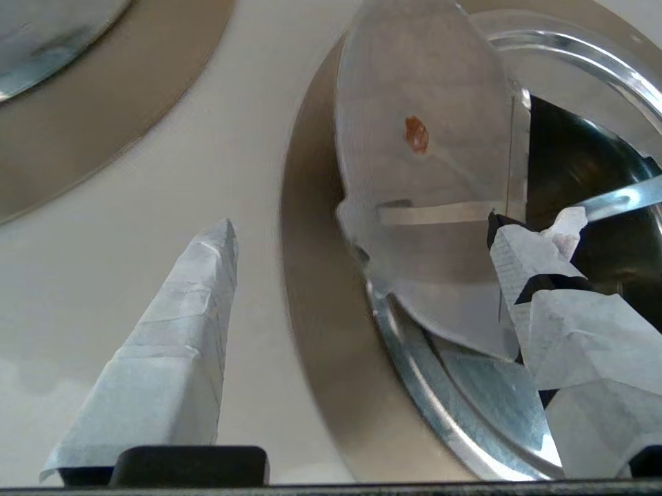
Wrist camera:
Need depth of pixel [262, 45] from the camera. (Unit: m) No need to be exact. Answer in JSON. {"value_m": 0.19}
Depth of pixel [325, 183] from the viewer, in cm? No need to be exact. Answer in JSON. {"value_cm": 18}
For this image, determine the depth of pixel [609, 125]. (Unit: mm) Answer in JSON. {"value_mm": 238}
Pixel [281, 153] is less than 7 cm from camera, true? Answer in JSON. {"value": false}
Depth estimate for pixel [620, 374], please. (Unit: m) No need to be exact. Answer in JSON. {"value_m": 0.07}
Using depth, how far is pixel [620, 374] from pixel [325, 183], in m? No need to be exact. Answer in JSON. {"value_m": 0.13}
